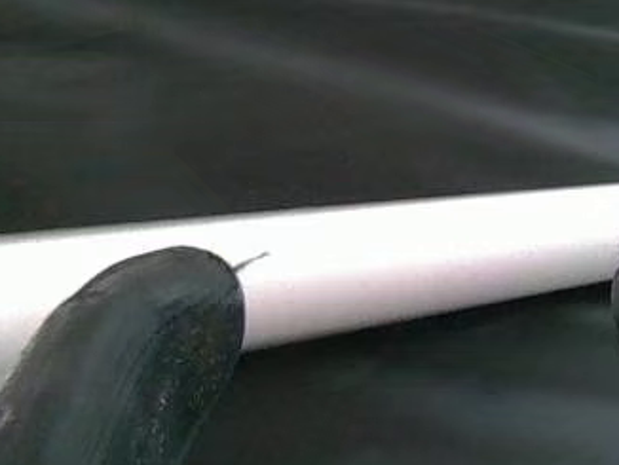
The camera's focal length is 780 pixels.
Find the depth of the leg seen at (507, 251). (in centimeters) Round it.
22 centimeters
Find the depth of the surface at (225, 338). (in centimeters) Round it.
9 centimeters
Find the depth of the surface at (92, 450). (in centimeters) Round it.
6 centimeters
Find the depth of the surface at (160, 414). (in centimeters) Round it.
7 centimeters
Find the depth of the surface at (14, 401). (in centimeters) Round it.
6 centimeters
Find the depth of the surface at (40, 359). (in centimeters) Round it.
7 centimeters
